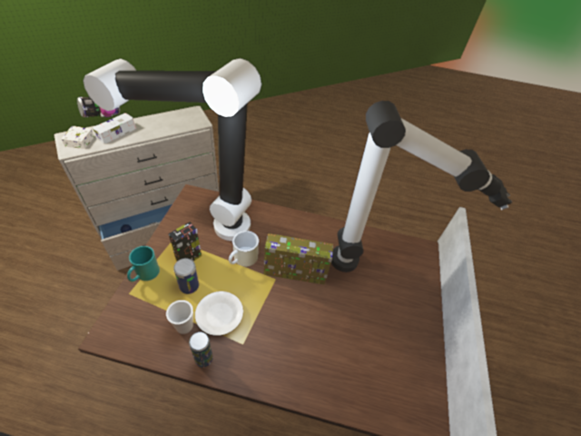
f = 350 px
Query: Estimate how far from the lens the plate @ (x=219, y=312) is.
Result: around 114 cm
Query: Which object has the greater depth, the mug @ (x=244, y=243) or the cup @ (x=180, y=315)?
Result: the mug
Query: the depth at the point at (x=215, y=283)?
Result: around 121 cm
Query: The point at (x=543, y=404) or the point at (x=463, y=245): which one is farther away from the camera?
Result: the point at (x=543, y=404)
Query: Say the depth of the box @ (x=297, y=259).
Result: around 115 cm
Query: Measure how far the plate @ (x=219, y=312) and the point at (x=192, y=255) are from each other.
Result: around 23 cm
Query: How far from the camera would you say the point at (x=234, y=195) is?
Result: around 120 cm
